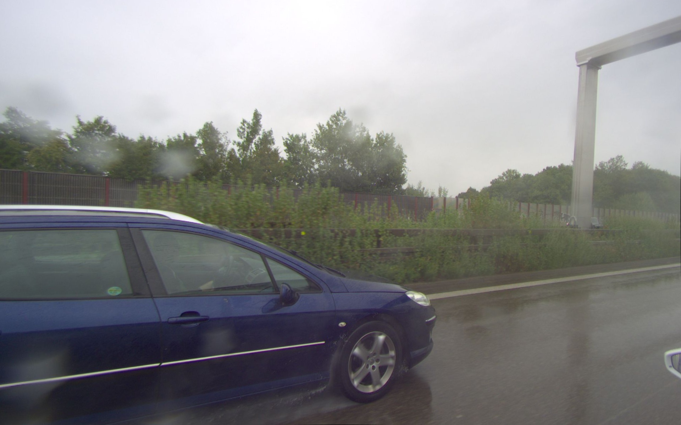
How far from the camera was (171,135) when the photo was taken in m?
26.3

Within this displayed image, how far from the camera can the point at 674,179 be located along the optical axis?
27424 mm

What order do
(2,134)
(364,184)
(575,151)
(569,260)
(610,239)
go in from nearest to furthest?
(569,260) < (610,239) < (575,151) < (2,134) < (364,184)

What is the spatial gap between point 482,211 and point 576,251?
4.05 m

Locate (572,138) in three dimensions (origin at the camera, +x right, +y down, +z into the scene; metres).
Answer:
(9.59, -3.07, 14.57)

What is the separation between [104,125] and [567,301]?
3031cm

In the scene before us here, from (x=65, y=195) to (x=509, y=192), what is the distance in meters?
25.1

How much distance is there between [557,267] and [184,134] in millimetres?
25309

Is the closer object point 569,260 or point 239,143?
point 569,260

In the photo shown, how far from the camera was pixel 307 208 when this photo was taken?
23.9 ft

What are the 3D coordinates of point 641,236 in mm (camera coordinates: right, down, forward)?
(12265, 837, 14335)

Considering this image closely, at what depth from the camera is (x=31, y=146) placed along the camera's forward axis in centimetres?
2215

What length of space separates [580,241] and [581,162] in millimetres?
4429

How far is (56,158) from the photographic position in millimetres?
22217

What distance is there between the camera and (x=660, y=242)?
15.1 metres

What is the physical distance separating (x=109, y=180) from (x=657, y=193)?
135 ft

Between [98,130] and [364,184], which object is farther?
[364,184]

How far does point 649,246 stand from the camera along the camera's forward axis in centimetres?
1407

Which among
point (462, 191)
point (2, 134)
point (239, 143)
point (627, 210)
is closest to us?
point (462, 191)

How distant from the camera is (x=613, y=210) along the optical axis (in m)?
17.5

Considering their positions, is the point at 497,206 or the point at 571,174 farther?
the point at 571,174

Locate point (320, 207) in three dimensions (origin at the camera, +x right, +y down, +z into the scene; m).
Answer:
(-0.47, -0.16, 7.34)

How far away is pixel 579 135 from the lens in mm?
14484
